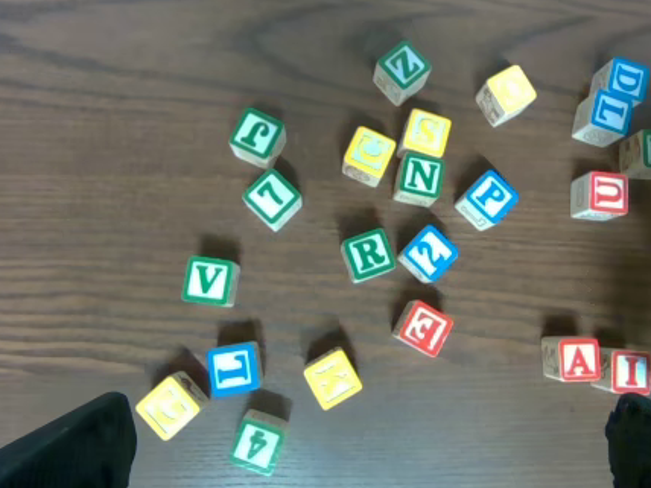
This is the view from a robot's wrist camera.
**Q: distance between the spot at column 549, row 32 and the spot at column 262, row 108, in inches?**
About 9.8in, straight-line.

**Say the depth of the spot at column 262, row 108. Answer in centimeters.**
The depth is 38.6cm.

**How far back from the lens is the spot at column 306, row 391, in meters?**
It's roughly 0.358m from the lens.

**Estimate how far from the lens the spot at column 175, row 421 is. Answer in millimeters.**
It's about 326mm away.

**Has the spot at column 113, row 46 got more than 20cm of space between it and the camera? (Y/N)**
Y

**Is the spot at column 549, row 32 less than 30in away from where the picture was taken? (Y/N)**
Y

